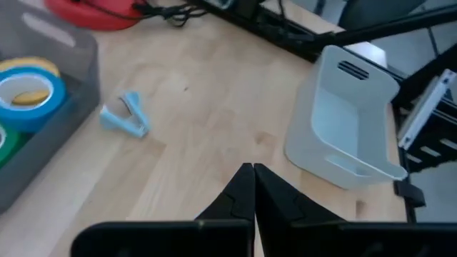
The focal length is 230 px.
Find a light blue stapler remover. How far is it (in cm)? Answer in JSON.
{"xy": [132, 122], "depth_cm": 29.0}
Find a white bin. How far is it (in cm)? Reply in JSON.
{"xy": [337, 134], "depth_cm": 38.3}
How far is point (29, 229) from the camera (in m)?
0.212
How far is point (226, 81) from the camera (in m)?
0.369
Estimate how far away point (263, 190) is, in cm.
8.1
